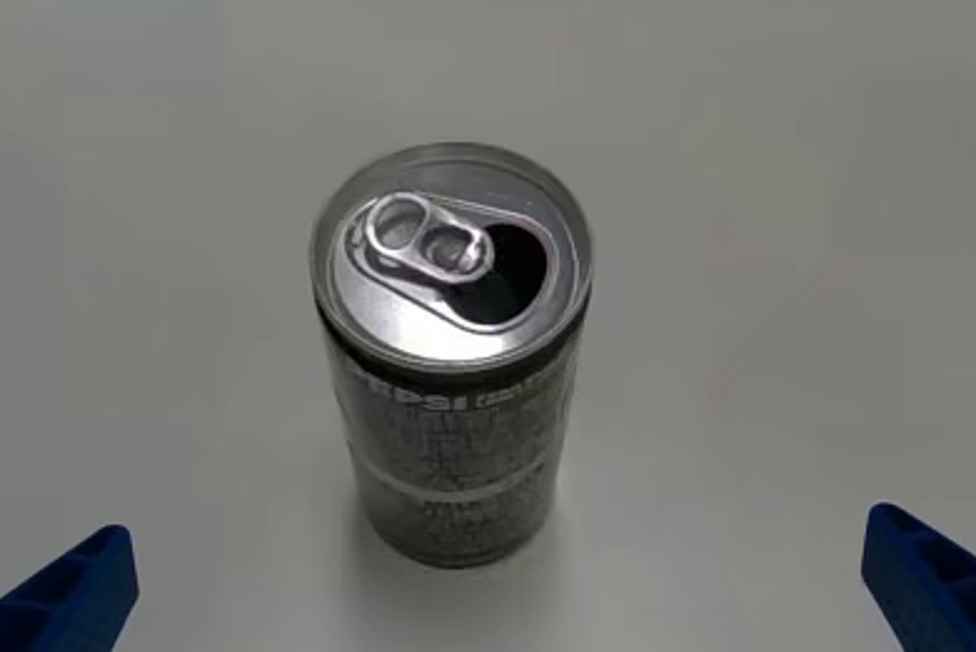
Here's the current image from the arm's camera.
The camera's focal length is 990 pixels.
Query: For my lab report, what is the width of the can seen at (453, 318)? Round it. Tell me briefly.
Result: It measures about 0.04 m.
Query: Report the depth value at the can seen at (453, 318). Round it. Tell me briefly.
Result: I'd say 0.17 m.
